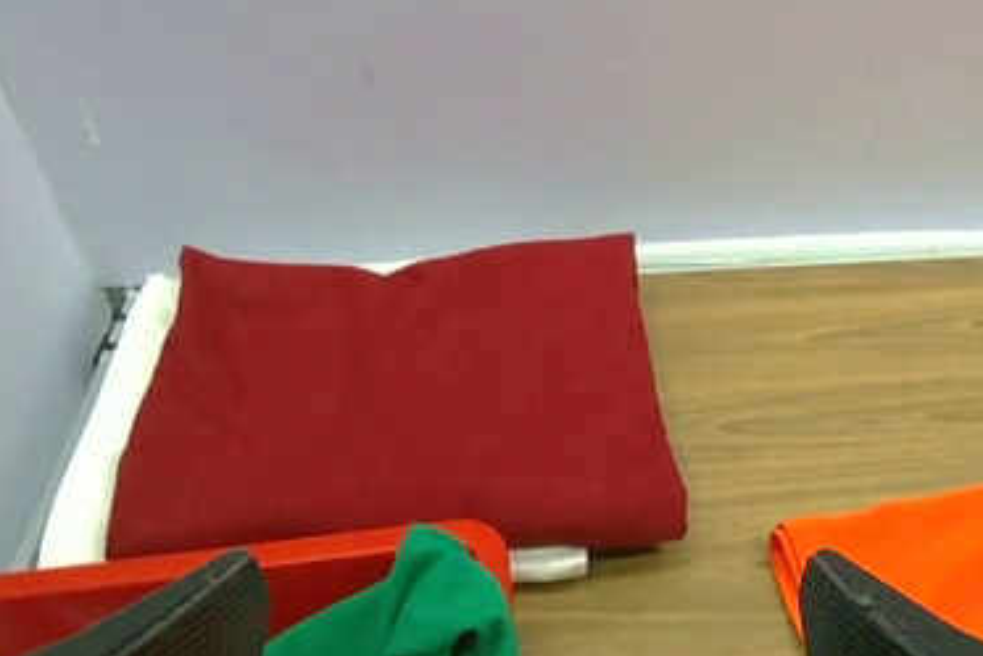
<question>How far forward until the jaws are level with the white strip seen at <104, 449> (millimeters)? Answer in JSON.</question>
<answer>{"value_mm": 255}</answer>
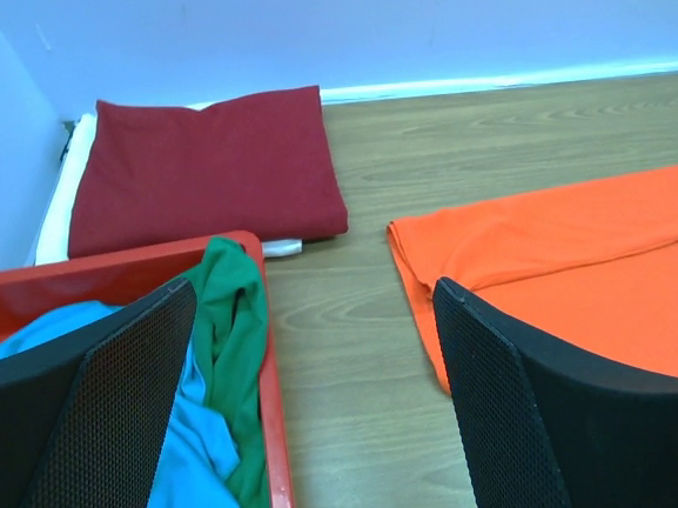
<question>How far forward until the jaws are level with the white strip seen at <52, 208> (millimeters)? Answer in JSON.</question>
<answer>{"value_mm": 245}</answer>
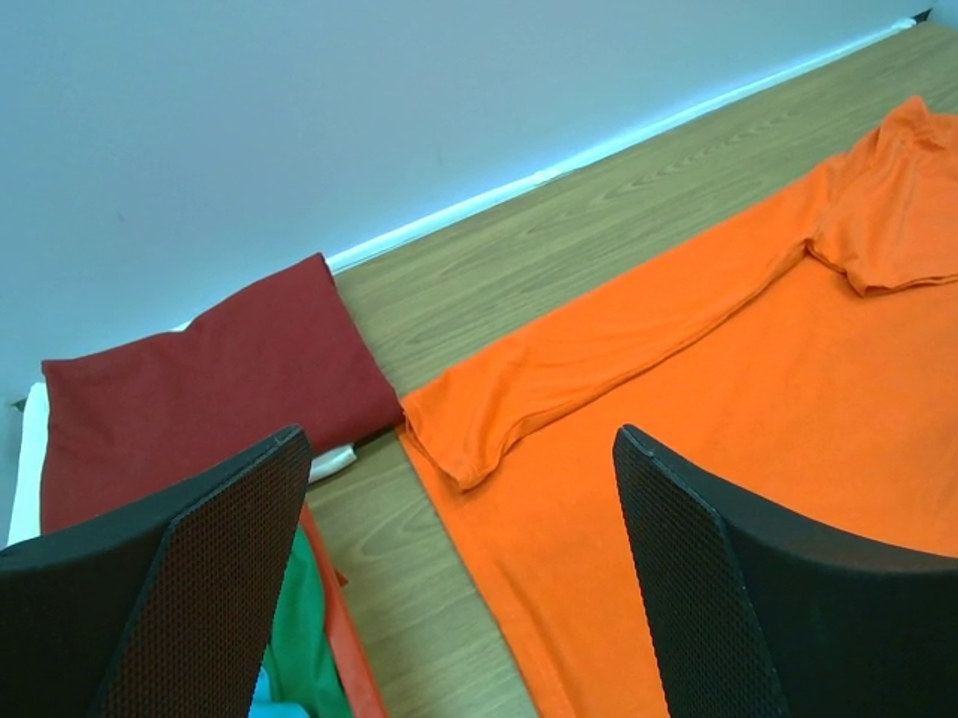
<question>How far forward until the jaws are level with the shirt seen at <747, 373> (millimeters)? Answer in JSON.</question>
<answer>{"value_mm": 197}</answer>
